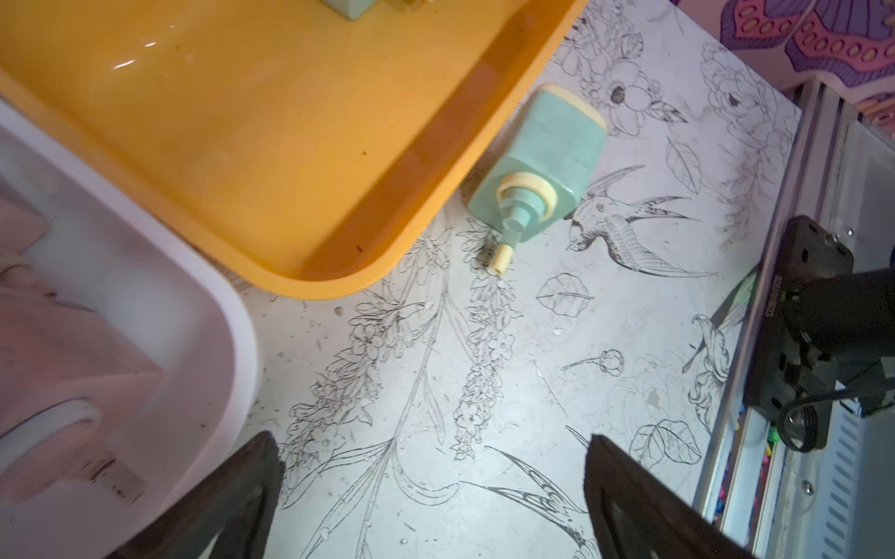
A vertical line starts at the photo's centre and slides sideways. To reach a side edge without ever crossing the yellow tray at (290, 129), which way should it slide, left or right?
right
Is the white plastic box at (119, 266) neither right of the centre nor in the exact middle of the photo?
yes
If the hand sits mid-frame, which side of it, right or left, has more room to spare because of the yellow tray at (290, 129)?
right
